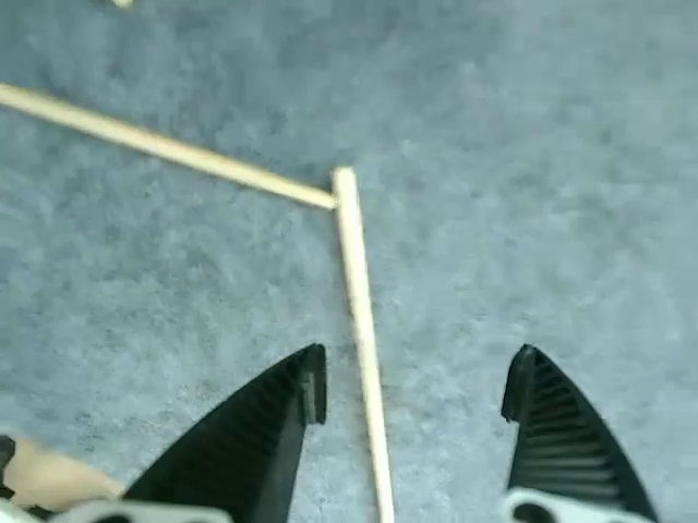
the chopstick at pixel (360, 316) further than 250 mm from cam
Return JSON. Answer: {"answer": false}
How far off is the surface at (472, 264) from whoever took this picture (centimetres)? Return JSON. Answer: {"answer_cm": 15.8}
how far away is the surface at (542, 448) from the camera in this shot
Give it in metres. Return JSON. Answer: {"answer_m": 0.089}
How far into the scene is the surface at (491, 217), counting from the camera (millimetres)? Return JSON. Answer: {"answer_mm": 152}
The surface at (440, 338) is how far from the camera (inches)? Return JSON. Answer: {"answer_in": 6.7}
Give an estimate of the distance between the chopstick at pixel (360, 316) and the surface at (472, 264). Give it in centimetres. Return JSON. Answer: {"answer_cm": 4.0}
